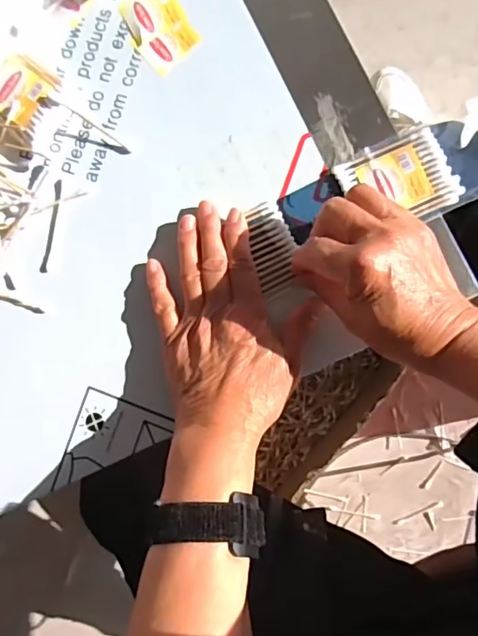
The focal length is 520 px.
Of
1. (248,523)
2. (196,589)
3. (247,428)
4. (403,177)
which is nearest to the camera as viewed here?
(196,589)

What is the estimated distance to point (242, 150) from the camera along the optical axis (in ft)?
1.290

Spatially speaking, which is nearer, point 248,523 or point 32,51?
point 248,523

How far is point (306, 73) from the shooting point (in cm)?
39.2

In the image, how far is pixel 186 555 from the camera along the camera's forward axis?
28.9 cm

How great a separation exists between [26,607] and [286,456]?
492 millimetres

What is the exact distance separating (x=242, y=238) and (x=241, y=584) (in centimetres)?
22.1

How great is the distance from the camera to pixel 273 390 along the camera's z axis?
0.347m

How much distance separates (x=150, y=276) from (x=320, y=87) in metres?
0.189

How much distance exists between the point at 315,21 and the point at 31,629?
944 millimetres

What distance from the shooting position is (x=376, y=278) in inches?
11.76

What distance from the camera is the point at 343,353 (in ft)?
1.268

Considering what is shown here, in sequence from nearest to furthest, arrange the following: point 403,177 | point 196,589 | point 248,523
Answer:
point 196,589 < point 248,523 < point 403,177

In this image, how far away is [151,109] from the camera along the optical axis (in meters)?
0.402

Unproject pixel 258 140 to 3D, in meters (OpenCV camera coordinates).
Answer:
(0.015, -0.134, 0.392)

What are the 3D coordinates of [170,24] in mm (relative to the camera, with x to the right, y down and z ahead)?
(-53, -226, 401)

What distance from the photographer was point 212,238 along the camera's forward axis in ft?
1.230

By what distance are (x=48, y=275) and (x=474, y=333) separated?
301 mm

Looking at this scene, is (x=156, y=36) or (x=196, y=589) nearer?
(x=196, y=589)

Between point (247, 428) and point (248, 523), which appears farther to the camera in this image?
point (247, 428)

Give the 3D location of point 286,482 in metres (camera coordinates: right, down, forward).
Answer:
(0.072, 0.251, 0.799)

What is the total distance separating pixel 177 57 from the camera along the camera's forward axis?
1.313 ft

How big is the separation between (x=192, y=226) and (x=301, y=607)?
0.874 feet
